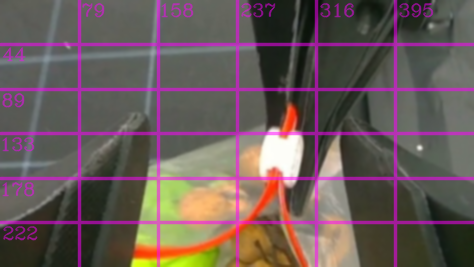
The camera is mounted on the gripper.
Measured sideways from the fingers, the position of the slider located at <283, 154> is 1.1cm to the right.
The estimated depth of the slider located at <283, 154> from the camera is 14.2cm.
